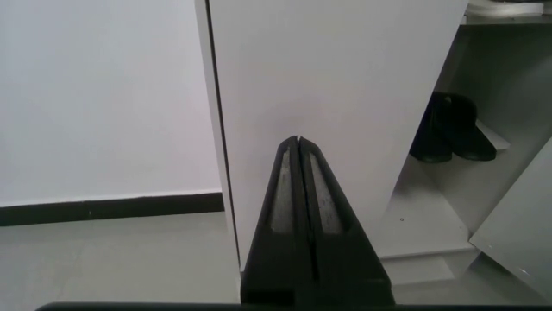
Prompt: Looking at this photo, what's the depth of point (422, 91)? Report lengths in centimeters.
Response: approx. 30.6 cm

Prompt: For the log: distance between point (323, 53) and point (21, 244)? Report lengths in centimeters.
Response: approx. 83.2 cm

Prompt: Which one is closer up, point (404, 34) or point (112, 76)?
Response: point (404, 34)

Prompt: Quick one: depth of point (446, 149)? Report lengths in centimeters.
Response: approx. 43.4 cm

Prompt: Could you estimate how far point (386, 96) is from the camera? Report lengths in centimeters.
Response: approx. 30.5 cm

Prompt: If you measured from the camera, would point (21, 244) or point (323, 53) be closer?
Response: point (323, 53)

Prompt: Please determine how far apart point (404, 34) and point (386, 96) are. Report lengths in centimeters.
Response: approx. 6.4 cm

